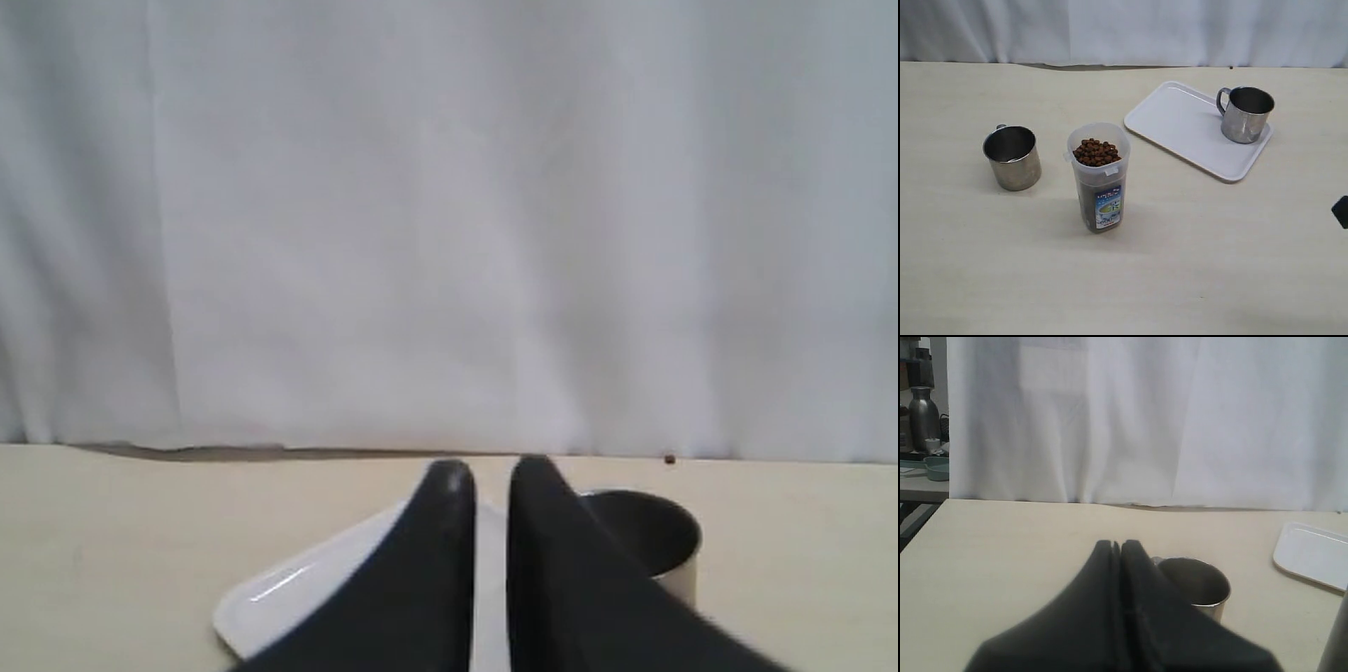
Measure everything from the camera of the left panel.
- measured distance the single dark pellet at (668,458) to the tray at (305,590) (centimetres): 29.4
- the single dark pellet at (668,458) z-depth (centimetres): 64.8
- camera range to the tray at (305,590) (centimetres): 52.6
